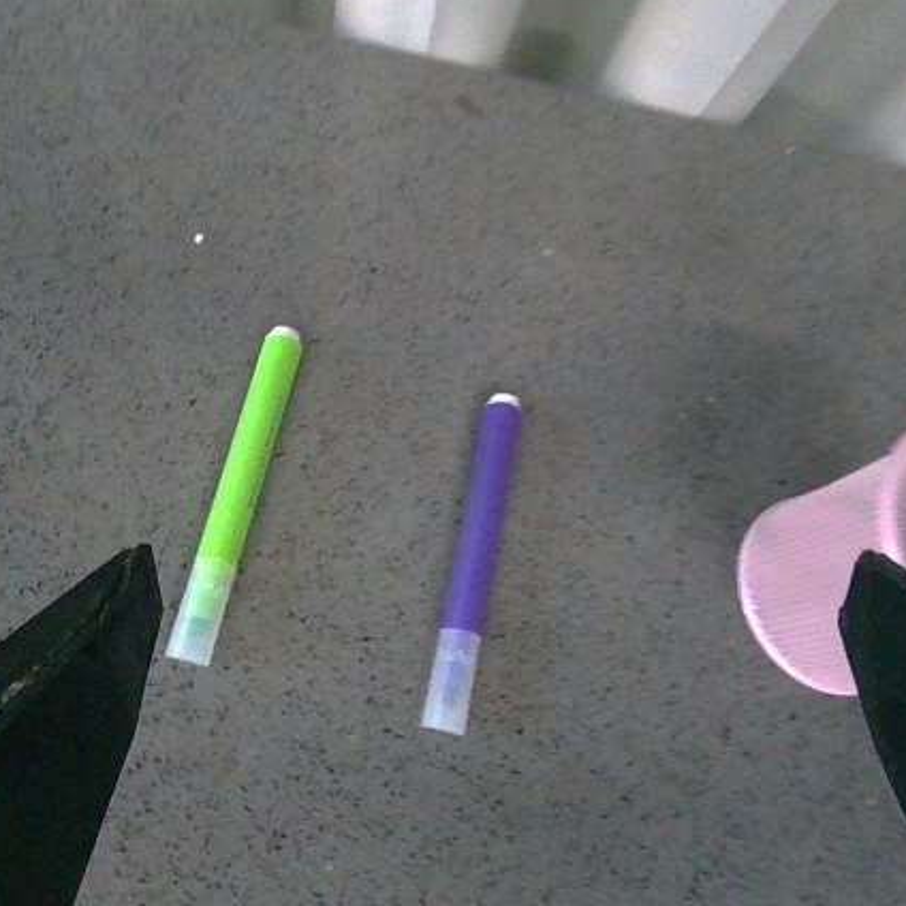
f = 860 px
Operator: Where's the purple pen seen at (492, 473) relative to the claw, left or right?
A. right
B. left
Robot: A. right
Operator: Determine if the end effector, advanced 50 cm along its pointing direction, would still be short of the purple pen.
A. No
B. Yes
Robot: A. No
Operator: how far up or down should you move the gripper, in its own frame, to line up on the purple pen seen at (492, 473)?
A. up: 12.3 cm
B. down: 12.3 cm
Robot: B. down: 12.3 cm
